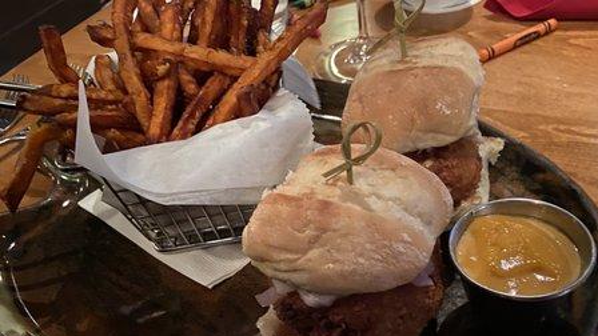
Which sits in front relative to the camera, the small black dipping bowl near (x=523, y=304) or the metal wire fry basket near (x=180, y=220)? The small black dipping bowl.
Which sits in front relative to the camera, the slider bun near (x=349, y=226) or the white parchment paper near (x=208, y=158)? The slider bun.
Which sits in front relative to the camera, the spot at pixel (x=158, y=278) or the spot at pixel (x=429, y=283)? The spot at pixel (x=429, y=283).
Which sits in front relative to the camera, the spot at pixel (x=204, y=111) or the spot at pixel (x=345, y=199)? The spot at pixel (x=345, y=199).
